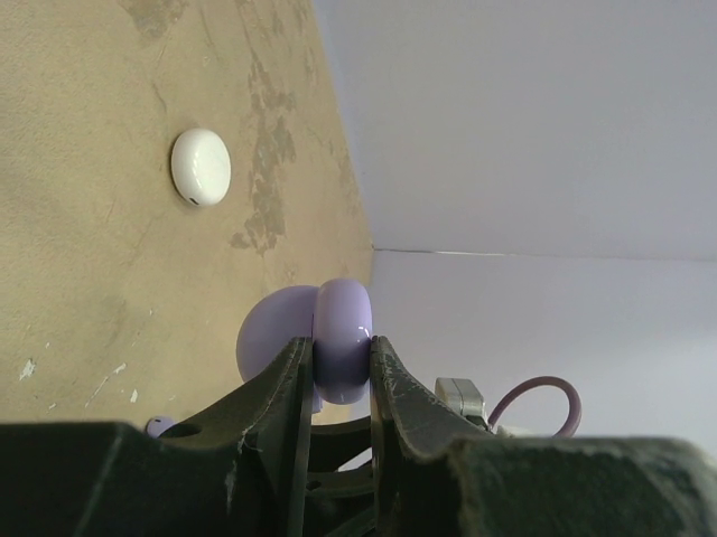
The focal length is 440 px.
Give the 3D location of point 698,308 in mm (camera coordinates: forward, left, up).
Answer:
(885, -687, -74)

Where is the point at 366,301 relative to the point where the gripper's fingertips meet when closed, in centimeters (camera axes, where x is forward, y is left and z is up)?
(0.5, -0.9, 1.5)

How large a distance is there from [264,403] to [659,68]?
2.277 feet

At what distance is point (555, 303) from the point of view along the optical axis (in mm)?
926

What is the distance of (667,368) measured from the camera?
834mm

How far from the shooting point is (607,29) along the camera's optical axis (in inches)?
20.74

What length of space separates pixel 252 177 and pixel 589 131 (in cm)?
54.7

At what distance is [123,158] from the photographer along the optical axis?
22.9 cm

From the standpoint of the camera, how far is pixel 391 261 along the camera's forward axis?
3.379ft

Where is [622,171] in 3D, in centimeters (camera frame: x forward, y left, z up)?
(73.3, -43.9, 17.1)

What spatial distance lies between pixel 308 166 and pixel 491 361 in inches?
22.43

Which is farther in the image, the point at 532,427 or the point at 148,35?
the point at 532,427

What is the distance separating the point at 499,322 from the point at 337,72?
23.25 inches

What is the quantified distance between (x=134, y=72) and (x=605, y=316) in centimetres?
93.6

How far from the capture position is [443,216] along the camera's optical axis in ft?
2.960

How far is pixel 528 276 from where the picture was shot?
96.6cm

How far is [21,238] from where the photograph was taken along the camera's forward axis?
0.176 metres

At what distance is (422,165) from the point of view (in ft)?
2.543

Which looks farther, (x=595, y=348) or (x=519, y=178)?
(x=595, y=348)

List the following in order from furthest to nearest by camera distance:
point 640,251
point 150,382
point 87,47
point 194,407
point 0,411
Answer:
point 640,251
point 194,407
point 150,382
point 87,47
point 0,411

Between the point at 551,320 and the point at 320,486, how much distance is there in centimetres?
80.0

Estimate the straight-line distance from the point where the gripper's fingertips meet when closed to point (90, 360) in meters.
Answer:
0.144

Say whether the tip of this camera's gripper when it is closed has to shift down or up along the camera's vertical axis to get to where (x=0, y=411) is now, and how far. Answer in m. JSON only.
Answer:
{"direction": "down", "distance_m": 0.030}

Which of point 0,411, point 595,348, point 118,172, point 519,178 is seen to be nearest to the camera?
point 0,411

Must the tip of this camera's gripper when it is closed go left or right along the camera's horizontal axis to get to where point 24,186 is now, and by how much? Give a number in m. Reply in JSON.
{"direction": "left", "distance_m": 0.130}

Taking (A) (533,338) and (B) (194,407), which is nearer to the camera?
(B) (194,407)

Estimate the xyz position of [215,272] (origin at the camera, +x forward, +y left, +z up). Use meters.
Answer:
(0.326, 0.111, 0.000)
